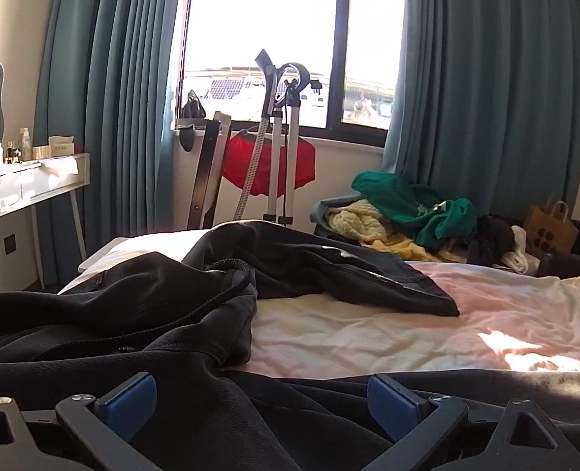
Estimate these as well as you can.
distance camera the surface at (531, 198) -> 1.78 m
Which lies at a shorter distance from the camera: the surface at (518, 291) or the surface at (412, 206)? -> The surface at (518, 291)
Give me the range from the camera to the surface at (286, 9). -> 1.78 m
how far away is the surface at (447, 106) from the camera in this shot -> 1.65 m
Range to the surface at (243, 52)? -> 1.87 m
